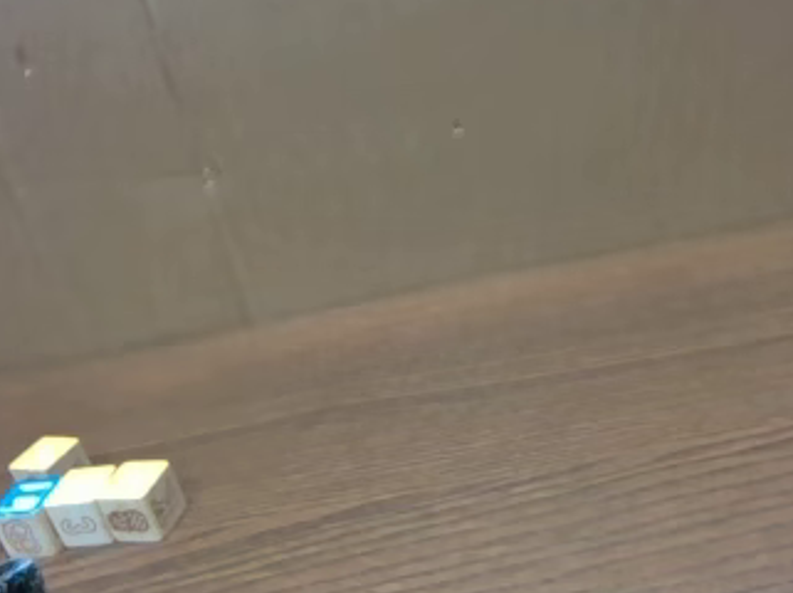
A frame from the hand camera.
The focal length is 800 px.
true width of the pale block at pixel (139, 500) = 42 millimeters
depth reading for the pale block at pixel (139, 500) = 409 millimeters
